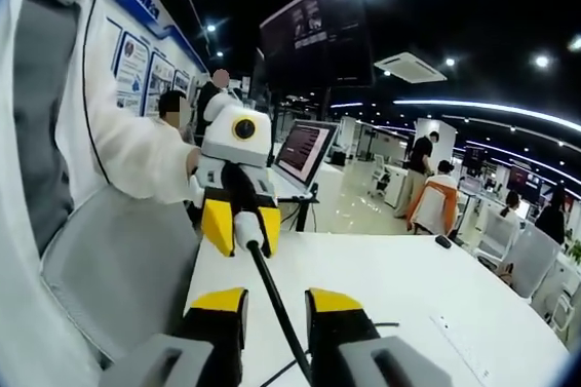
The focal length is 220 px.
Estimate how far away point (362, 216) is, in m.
3.394
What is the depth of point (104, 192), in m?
0.262
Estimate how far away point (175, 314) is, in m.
0.345
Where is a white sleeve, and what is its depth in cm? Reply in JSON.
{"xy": [126, 152], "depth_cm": 26.5}
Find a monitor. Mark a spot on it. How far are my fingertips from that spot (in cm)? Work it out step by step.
Where the fingertips would meet: at (287, 292), depth ~ 12.5 cm
Monitor: at (302, 154), depth ~ 76.6 cm
Ahead = object depth - fingertip depth = 76.6 - 12.5 = 64.1 cm
Right of the fingertips ~ 7.3 cm
Down from the fingertips ~ -20.3 cm
Straight-line distance = sqrt(ahead**2 + right**2 + down**2) = sqrt(64.1**2 + 7.3**2 + (-20.3)**2) = 67.6 cm
